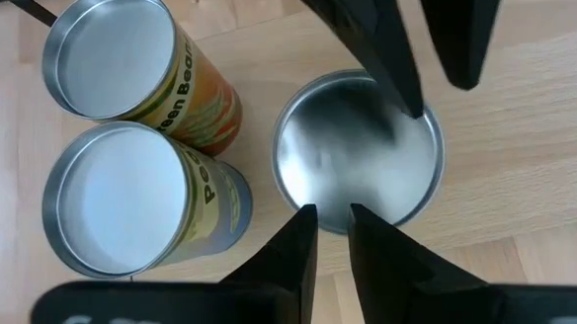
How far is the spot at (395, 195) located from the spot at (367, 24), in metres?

0.074 m

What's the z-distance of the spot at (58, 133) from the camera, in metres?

0.318 m

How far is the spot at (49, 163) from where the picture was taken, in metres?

0.313 m

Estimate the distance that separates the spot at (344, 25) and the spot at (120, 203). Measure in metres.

0.121 m

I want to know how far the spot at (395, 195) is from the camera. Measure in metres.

0.133 m

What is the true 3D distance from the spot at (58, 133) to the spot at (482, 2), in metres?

0.361 m

